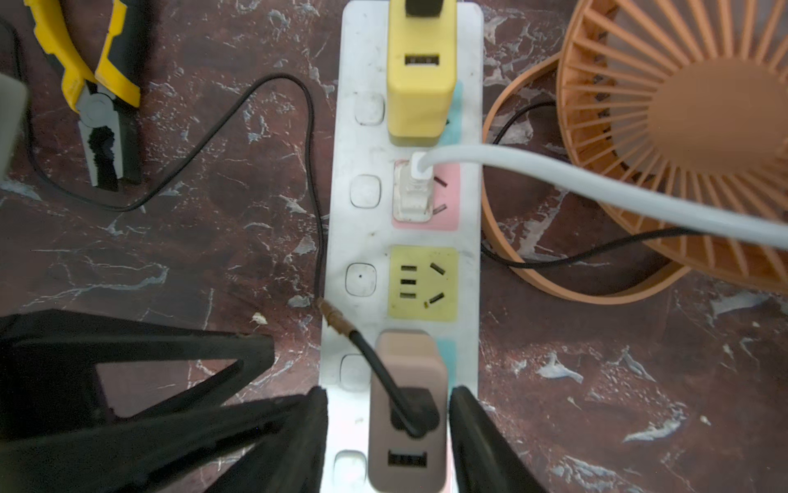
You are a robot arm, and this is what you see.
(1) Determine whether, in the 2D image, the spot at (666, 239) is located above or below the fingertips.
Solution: Above.
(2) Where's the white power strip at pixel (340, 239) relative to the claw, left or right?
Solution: Left.
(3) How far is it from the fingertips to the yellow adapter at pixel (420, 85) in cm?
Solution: Approximately 10.5 cm.
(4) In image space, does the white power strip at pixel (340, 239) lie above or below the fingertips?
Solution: Above.
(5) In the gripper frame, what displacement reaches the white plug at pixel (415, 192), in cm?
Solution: Right by 1.1 cm; up by 5.2 cm; forward by 5.5 cm.
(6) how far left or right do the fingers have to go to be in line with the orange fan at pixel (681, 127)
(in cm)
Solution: Right by 11.9 cm.
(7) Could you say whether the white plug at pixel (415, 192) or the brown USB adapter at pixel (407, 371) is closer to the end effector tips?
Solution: The brown USB adapter.
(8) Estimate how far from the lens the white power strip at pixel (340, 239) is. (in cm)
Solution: Approximately 14.2 cm.
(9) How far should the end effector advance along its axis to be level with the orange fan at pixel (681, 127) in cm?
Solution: Approximately 5.9 cm.
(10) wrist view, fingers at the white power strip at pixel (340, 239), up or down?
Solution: Up.
